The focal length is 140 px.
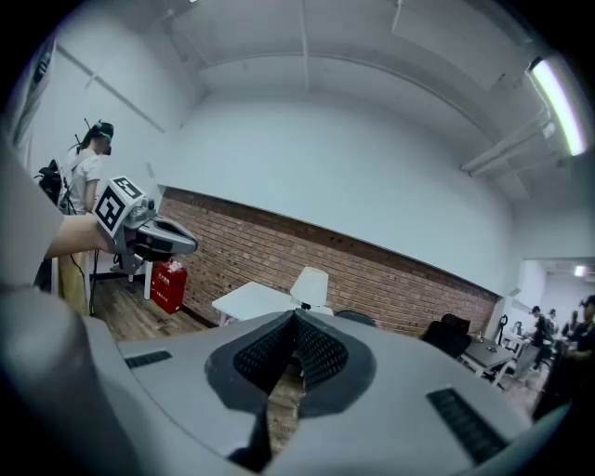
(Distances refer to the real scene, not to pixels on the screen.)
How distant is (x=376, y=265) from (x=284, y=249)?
84.7 cm

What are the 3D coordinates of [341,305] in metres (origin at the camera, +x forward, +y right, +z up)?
(1.178, 0.400, -0.606)

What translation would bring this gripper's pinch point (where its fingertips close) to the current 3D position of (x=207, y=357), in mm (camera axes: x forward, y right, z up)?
(-61, -34, -1)

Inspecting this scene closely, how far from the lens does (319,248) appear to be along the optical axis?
4.041ft

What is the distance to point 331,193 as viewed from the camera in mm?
1106

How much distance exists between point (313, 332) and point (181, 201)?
201.3 centimetres

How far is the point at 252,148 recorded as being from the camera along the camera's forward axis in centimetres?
117.8

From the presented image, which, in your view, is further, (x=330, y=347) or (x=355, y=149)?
(x=355, y=149)

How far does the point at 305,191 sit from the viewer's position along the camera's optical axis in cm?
112.3

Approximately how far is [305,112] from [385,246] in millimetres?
1500

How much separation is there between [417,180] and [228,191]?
1.80 metres

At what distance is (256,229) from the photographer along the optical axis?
1292 millimetres

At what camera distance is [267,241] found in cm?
127.6

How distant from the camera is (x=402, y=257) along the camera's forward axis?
45.34 inches

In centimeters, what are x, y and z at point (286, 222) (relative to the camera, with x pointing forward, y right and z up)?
(127.1, -10.0, 14.9)

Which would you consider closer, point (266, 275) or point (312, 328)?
point (312, 328)

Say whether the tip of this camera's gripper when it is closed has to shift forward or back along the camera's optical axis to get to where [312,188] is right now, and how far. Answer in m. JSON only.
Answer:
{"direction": "forward", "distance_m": 1.012}

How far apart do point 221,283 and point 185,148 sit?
1.69 m

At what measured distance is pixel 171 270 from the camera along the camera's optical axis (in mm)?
1163

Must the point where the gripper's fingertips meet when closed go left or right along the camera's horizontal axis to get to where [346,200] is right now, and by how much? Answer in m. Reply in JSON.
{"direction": "right", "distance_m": 0.405}

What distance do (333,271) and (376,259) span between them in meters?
0.42

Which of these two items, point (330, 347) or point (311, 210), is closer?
point (330, 347)

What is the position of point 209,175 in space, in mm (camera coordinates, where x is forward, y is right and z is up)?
(1220, -896, 649)

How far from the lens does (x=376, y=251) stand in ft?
3.88

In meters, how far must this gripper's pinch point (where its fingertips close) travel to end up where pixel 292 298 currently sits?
1.09

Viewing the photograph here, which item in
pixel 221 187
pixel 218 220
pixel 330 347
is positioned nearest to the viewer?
pixel 330 347

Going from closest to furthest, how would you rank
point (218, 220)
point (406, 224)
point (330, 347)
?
point (330, 347) → point (406, 224) → point (218, 220)
